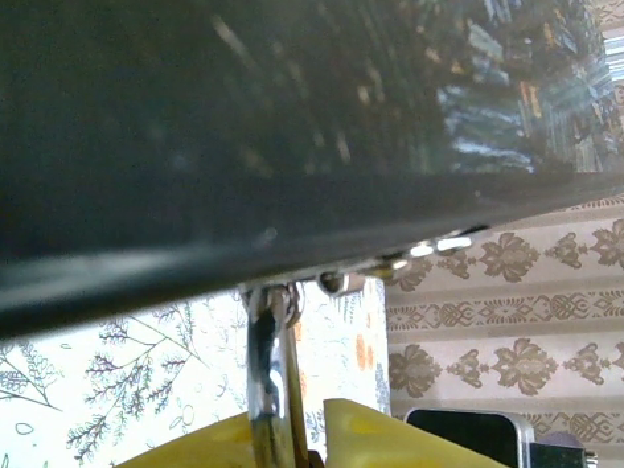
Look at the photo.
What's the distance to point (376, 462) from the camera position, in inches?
2.8 inches.
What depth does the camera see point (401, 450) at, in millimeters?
72 millimeters.
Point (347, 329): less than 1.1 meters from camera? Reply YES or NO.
YES.
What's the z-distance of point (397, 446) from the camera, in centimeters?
7.4 centimeters.
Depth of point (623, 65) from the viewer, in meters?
0.705 meters.
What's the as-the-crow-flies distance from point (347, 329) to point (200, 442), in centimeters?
41.0 centimeters.
